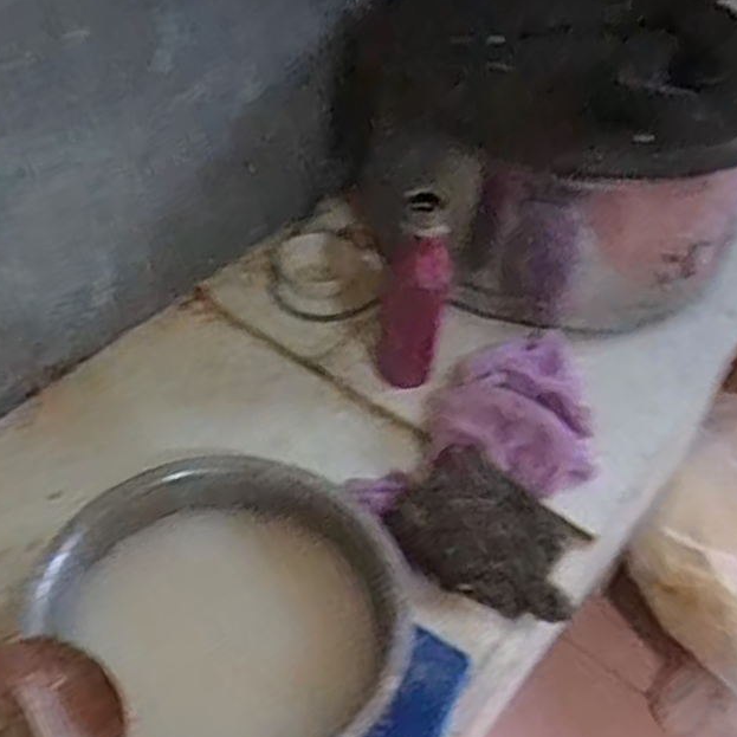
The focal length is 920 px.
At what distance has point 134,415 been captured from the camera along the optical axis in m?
1.123

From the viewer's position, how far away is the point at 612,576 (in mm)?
1473

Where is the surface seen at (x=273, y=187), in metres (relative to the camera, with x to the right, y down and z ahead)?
(-0.127, -0.242, 1.238)

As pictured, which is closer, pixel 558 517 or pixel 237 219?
pixel 558 517

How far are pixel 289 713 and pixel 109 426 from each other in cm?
48.7

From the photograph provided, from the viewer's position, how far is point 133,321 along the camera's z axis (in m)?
1.192

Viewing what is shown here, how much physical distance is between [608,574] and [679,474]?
19.1 centimetres

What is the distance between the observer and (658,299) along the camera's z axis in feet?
3.890

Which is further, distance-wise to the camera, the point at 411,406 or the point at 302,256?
the point at 302,256

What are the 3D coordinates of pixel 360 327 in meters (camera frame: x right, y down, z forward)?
(-0.011, -0.053, 1.175)

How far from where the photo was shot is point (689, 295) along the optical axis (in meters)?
1.192

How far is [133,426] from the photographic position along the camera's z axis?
111.0cm

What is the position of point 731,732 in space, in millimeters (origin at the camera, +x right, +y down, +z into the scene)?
(558, 559, 1401)

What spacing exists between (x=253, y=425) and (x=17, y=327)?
11.65 inches

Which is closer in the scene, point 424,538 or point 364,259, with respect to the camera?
point 424,538

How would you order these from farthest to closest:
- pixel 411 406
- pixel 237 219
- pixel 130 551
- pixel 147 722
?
1. pixel 237 219
2. pixel 411 406
3. pixel 130 551
4. pixel 147 722

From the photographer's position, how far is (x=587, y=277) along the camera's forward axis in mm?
1176

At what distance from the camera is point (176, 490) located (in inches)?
34.36

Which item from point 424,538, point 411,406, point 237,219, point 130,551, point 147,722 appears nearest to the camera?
point 147,722

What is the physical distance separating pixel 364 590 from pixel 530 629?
203 millimetres

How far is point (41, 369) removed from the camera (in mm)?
1128

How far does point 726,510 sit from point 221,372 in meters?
0.822

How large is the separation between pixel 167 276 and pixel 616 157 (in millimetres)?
577
